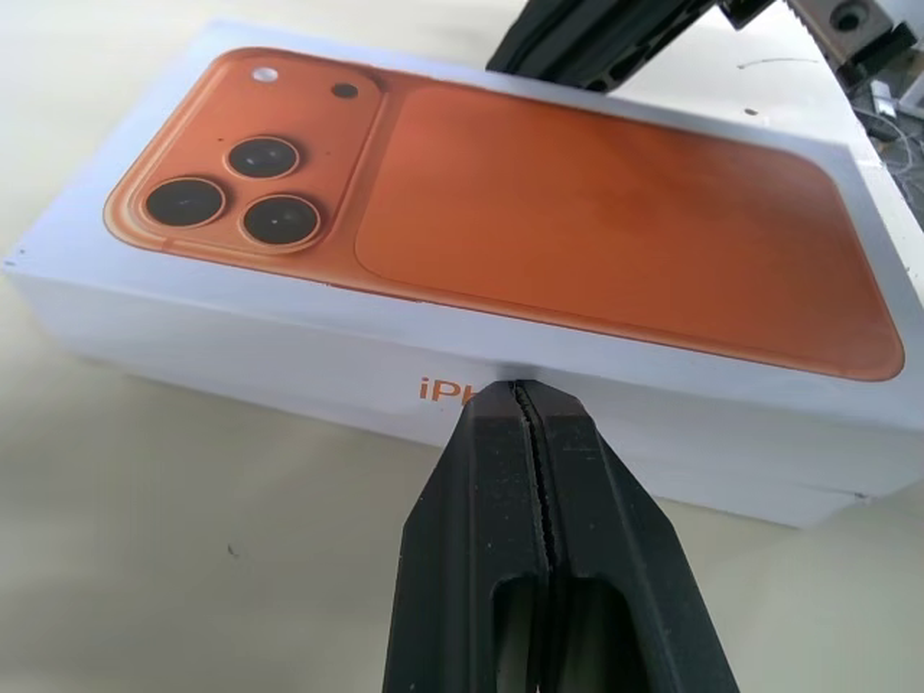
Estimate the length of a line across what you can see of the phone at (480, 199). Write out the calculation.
True span ≈ 15.6 cm
Opposite edges: (154, 138), (873, 274)
Span in the image = √((873 - 154)² + (274 - 138)²) = 732 px
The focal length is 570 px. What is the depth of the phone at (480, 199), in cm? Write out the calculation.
Depth = focal length · true span / span in the image = 570 · 15.6 / 732 = 12.1 cm
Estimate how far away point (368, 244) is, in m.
0.11
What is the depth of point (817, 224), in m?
0.13
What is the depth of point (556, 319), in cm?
10.1
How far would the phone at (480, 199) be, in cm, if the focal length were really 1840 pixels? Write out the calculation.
Depth = focal length · true span / span in the image = 1840 · 15.6 / 732 = 39.2 cm
